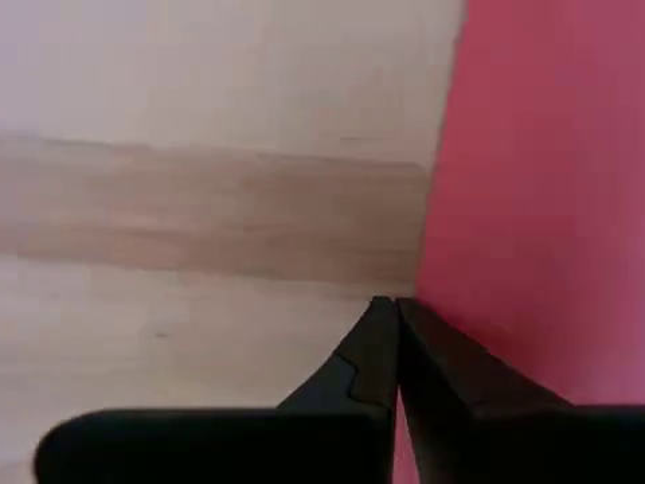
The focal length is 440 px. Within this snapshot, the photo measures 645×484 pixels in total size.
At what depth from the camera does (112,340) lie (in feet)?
0.39

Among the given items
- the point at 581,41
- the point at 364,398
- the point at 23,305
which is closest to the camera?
the point at 364,398

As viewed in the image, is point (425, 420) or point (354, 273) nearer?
point (425, 420)

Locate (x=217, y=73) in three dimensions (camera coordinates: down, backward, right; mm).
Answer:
(-40, -106, -25)

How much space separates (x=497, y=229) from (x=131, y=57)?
98 millimetres

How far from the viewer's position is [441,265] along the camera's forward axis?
4.19 inches

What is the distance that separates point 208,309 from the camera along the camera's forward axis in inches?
4.47

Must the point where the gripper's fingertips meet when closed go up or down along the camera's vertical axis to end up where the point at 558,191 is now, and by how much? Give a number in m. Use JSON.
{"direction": "up", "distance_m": 0.032}

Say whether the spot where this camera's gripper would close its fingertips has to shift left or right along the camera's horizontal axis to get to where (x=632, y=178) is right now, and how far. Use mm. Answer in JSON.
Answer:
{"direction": "right", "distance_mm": 55}

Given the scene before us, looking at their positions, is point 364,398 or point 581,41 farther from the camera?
point 581,41

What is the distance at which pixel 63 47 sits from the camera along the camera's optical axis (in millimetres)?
109

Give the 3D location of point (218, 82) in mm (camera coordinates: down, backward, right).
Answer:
(-38, -106, -24)

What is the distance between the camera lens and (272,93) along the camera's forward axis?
0.344 feet

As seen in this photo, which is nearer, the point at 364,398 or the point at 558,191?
the point at 364,398

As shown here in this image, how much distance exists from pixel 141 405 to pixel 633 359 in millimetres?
130

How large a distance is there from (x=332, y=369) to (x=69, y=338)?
0.09 metres

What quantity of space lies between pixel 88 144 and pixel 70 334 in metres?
0.05

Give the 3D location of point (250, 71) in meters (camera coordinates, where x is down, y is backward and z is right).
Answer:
(-0.040, -0.105, -0.017)

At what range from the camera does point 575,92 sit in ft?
0.32

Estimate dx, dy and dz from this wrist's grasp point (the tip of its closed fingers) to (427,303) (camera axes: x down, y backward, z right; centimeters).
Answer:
(-0.4, -0.1, 0.7)

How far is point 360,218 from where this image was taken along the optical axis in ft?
0.35

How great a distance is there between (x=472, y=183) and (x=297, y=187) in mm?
42

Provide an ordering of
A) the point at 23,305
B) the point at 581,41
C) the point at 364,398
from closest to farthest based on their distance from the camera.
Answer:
the point at 364,398
the point at 581,41
the point at 23,305

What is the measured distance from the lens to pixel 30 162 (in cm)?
11.4

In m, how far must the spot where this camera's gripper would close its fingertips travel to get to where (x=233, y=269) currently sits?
0.04

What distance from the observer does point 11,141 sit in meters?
0.11
